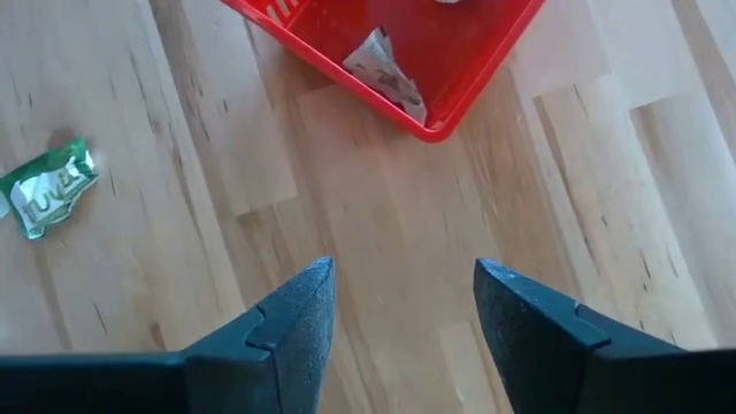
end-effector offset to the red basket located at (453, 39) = 30 mm right, 70 mm up and 118 mm forward
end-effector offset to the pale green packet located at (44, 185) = 178 mm left, 1 mm up and 82 mm forward
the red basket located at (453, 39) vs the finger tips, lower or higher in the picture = higher
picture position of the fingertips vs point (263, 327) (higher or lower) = higher
